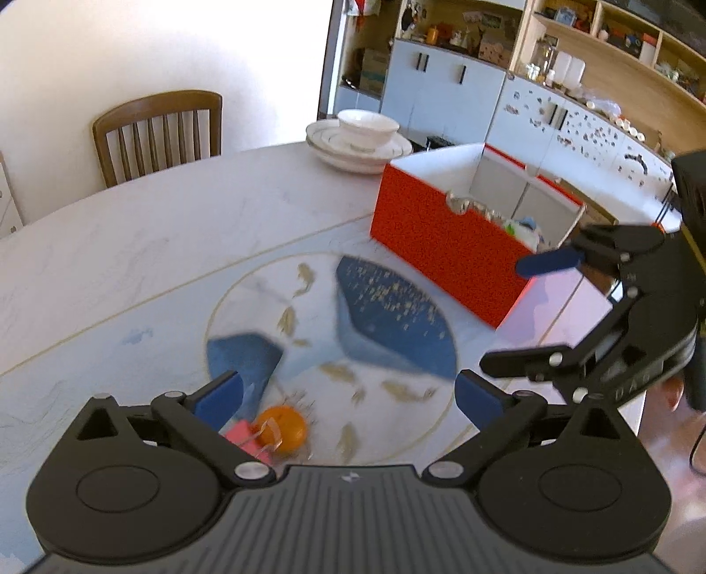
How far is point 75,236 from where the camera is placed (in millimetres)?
354

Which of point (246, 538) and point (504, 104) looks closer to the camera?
point (246, 538)

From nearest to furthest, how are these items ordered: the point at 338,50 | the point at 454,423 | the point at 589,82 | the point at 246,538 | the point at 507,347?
1. the point at 246,538
2. the point at 454,423
3. the point at 507,347
4. the point at 589,82
5. the point at 338,50

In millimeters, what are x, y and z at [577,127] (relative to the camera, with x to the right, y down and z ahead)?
(1312, -965, 1383)

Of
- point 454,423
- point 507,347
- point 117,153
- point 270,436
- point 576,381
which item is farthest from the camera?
point 117,153

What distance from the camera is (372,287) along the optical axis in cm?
37.3

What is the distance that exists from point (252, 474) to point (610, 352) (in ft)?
0.52

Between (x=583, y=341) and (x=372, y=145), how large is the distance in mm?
511

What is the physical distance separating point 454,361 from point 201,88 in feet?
3.89

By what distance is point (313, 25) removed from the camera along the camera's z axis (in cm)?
98.2

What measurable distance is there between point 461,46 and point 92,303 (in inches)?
107.19

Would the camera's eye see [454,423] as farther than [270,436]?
Yes

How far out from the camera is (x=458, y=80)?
1.84m

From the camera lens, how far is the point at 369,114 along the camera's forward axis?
0.57 meters

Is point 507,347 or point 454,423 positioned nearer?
point 454,423

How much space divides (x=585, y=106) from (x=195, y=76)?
77.08 inches

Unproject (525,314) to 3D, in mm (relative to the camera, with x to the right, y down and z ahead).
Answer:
(224, 25, 381)

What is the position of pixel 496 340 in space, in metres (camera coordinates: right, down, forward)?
(0.165, 0.051, 0.345)

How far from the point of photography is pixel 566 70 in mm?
1416

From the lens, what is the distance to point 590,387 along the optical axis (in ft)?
0.39

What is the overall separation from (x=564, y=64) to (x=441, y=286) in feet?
7.29

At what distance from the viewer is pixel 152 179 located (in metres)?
0.47

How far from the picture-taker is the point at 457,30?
1868mm
